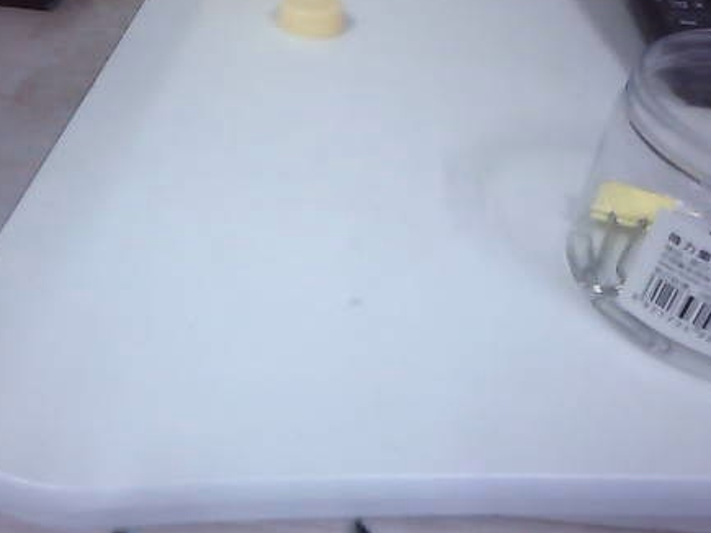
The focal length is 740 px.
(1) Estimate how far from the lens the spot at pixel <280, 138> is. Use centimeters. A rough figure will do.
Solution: I'd estimate 30 centimeters.
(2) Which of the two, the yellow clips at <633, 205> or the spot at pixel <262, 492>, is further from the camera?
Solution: The yellow clips at <633, 205>, by depth.
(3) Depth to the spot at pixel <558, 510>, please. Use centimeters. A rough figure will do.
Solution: Roughly 20 centimeters.
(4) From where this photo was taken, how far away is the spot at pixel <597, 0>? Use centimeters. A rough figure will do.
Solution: It's 45 centimeters away.
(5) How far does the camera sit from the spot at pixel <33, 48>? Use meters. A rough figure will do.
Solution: Roughly 0.46 meters from the viewpoint.
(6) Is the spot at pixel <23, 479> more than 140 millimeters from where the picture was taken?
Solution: Yes
